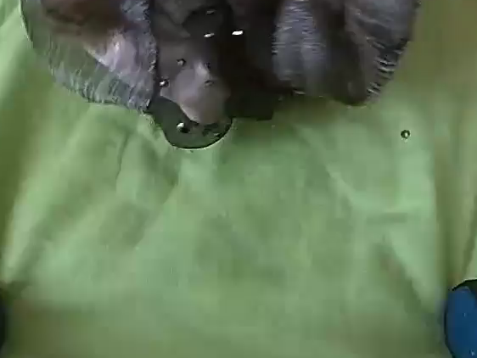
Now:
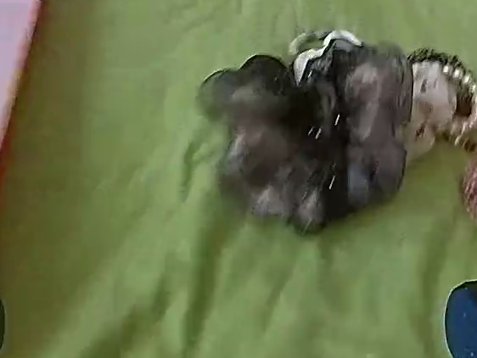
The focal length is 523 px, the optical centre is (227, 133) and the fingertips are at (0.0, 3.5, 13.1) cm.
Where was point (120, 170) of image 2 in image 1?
out of view
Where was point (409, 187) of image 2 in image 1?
[431, 19]
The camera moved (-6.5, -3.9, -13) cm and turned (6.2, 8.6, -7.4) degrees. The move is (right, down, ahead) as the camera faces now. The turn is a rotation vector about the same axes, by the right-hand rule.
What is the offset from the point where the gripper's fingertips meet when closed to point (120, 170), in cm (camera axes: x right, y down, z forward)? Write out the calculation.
Same point in image 1: out of view, so can't triangulate
Estimated depth ≈ 24.8 cm
Right of the camera = (x - centre x) · depth / focal length = (120 - 227) · 24.8 / 523 = -5.1 cm
Down from the camera = (y - centre y) · depth / focal length = (170 - 133) · 24.8 / 523 = 1.8 cm
From the fingertips = (right, down, depth) - fingertips = (-5.1, 1.8, 24.8) - (0.0, 3.5, 13.1) = (-5.1, -1.7, 11.7) cm
Would closing now pinch that exact spot? no
